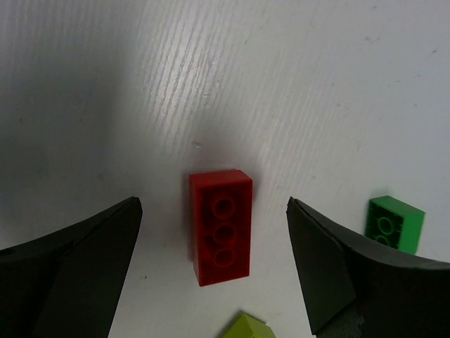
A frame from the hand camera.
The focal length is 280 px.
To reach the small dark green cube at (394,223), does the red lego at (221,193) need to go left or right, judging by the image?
right
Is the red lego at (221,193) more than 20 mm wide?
Yes
